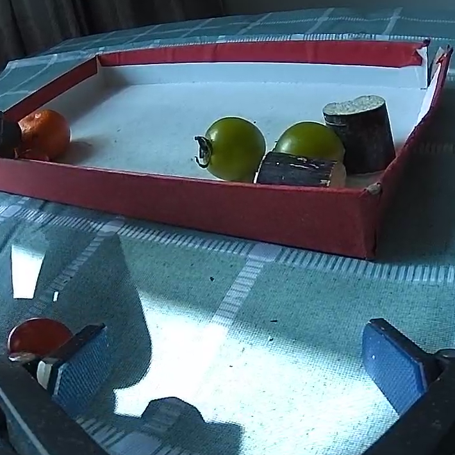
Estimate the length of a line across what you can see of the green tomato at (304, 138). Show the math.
True size ≈ 3.1 cm
Edge pixels: (281, 135), (343, 145)
Apparent size = √((343 - 281)² + (145 - 135)²) = 63 px
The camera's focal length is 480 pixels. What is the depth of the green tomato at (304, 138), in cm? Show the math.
Distance from the camera = focal length · true size / apparent size = 480 · 3.1 / 63 = 23.6 cm
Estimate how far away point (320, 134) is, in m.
0.230
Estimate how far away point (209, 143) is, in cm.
24.9
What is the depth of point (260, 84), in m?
0.372
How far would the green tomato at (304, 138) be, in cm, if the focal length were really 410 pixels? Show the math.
Distance from the camera = focal length · true size / apparent size = 410 · 3.1 / 63 = 20.2 cm
